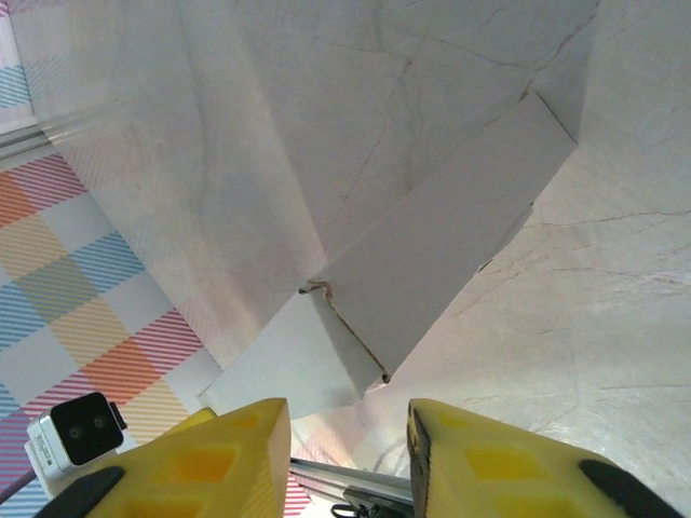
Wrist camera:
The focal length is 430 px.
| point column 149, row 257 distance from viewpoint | 65.6 cm. |
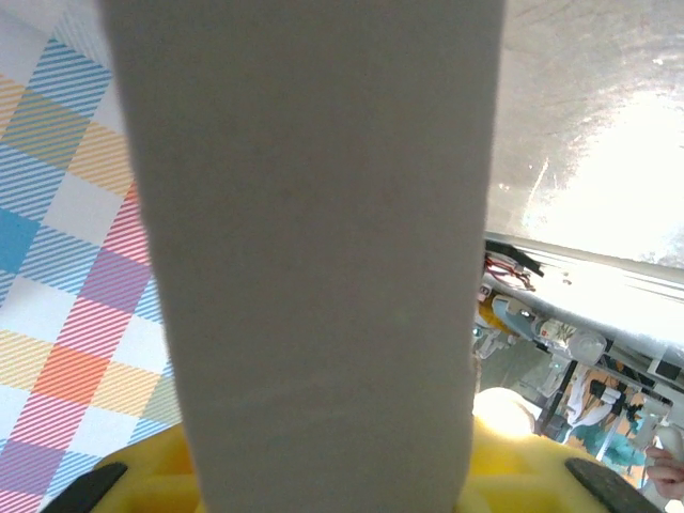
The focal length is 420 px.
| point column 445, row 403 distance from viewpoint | 6.0 cm. |
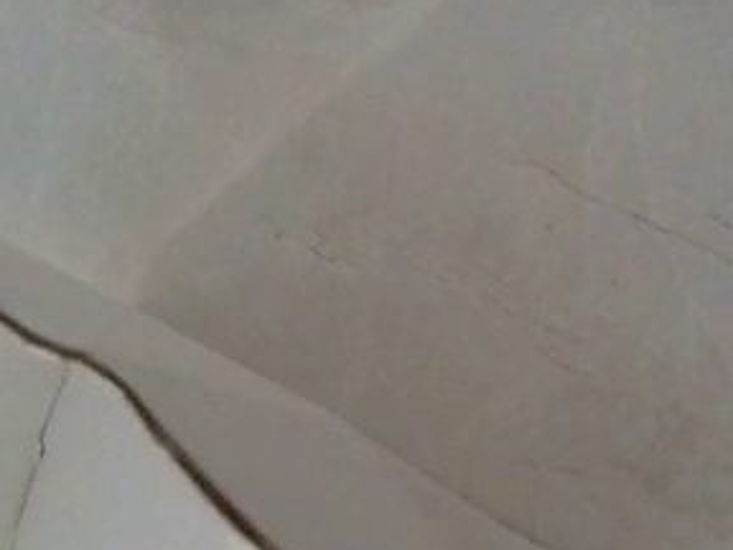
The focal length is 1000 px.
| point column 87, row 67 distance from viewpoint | 32.6 cm. |
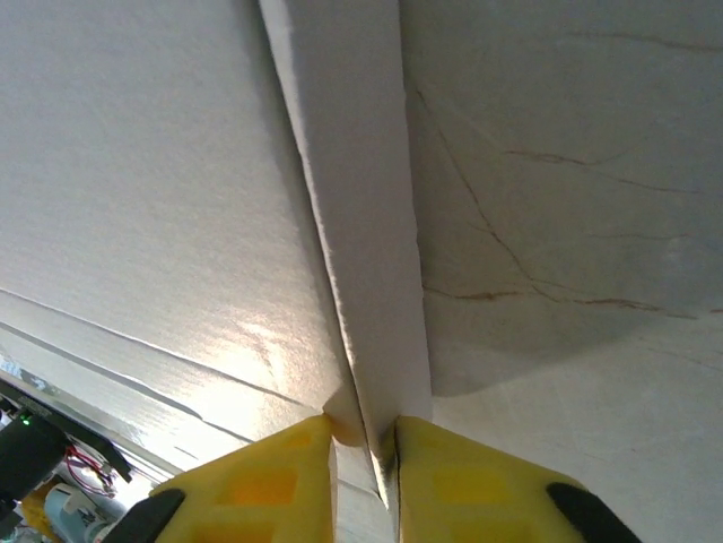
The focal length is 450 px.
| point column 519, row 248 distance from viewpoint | 7.8 cm. |
